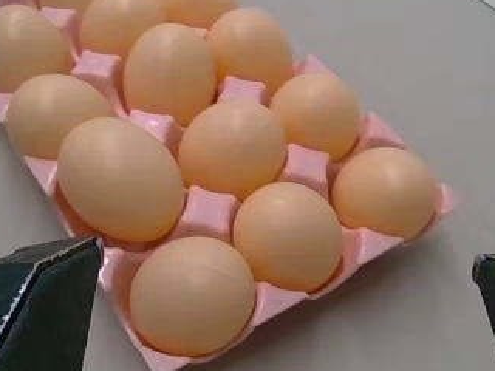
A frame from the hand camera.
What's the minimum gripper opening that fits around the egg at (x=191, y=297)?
1.6 inches.

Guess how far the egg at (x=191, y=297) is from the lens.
7.5 inches.

